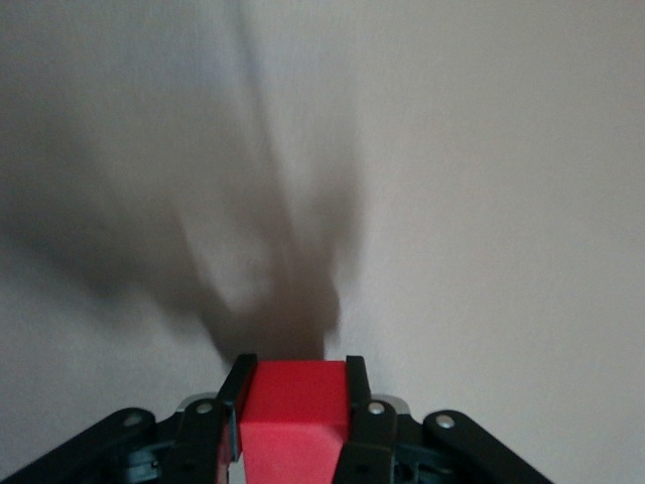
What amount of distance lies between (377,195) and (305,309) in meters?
0.059

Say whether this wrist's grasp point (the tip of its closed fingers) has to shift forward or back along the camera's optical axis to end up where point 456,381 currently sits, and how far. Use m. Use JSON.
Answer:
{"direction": "forward", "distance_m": 0.042}

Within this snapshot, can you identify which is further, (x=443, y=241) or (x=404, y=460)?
(x=443, y=241)

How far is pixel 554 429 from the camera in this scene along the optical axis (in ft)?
0.772

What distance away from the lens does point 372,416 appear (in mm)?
113

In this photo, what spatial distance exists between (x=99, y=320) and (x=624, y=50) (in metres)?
0.239

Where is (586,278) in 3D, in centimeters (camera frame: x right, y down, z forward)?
(13.4, 1.7, 19.9)

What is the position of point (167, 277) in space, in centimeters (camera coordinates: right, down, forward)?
(-6.3, 1.3, 15.5)

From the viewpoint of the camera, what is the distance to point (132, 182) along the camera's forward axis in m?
0.140

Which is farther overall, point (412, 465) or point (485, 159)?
point (485, 159)

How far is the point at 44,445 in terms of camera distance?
0.170m

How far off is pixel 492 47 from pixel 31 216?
0.590 feet

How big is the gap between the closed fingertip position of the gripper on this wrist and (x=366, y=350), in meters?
0.040

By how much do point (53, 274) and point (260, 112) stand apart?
0.099 meters

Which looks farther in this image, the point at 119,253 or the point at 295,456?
the point at 119,253

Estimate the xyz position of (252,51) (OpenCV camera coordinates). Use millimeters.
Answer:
(-25, -66, 133)

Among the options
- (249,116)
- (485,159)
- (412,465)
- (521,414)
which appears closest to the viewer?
(412,465)

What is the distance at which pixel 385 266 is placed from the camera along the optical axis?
6.74 inches

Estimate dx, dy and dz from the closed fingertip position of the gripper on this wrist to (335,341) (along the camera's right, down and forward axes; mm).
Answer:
(15, -18, 18)

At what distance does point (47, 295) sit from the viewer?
0.486 feet

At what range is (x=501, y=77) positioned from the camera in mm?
150

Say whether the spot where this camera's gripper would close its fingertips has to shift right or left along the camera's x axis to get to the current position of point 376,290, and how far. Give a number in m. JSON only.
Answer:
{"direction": "right", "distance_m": 0.033}

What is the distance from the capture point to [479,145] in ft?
0.520

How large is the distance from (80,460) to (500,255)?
173 mm

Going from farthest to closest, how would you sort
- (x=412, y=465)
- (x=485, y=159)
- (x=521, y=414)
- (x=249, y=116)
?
(x=521, y=414) > (x=485, y=159) > (x=249, y=116) > (x=412, y=465)

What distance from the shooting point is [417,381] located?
0.201 meters
